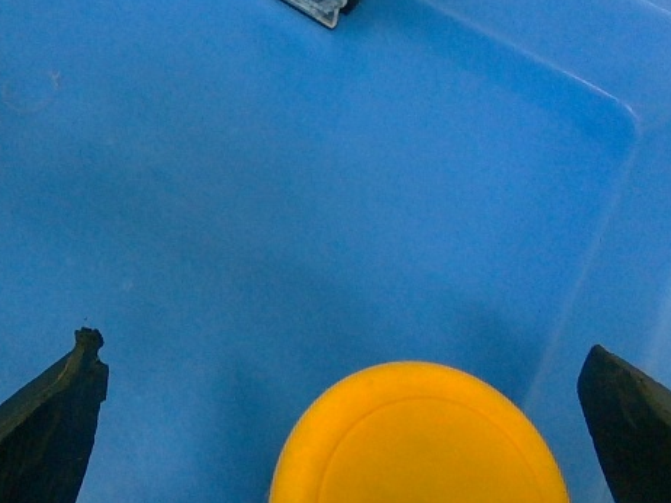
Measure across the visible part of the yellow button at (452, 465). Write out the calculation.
Physical size ≈ 3.7 cm
Opposite edges: (276, 465), (556, 465)
Apparent size = 556 − 276 = 280 px
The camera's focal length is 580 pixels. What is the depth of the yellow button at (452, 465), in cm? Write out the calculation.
Distance from the camera = focal length × physical size ÷ apparent size = 580 × 3.7 ÷ 280 = 7.7 cm
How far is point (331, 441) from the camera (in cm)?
7.3
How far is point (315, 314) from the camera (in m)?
0.156
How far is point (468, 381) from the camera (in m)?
0.078
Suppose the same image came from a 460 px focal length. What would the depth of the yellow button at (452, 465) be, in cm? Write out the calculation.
Distance from the camera = focal length × physical size ÷ apparent size = 460 × 3.7 ÷ 280 = 6.1 cm
